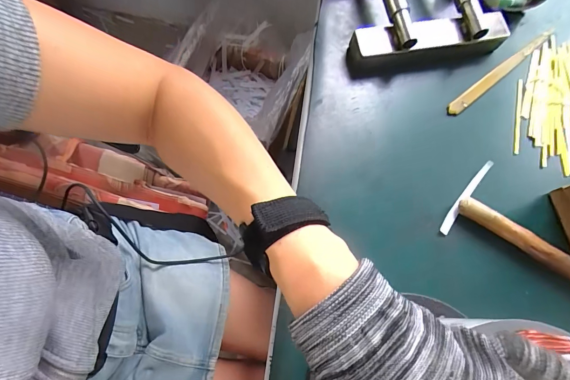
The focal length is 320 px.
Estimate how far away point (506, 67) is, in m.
0.422
